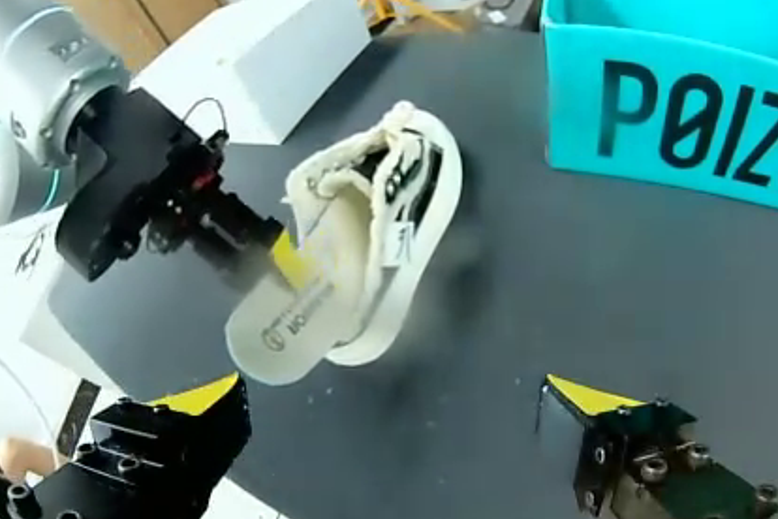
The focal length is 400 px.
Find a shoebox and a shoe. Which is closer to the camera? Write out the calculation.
Shoebox: pixel (267, 53), depth ≈ 46.3 cm
Shoe: pixel (376, 198), depth ≈ 29.4 cm
Compare the depths: 29.4 < 46.3
Closer to the camera: shoe
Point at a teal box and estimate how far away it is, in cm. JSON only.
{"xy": [701, 76], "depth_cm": 21.3}
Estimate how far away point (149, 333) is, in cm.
39.7
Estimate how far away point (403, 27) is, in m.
2.145
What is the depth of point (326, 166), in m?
0.324
